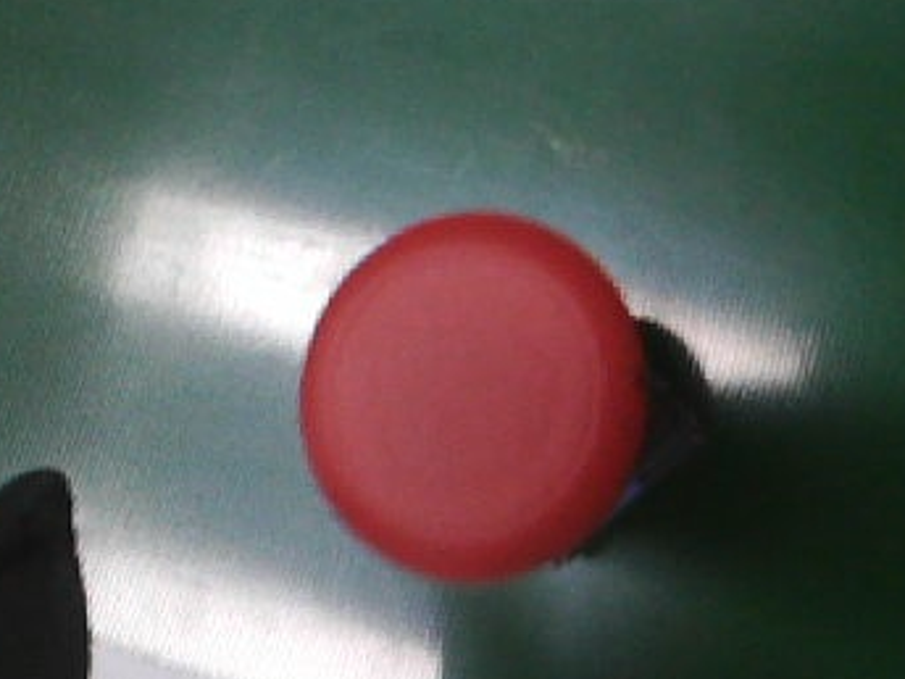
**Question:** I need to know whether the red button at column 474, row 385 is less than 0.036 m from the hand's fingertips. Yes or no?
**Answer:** yes

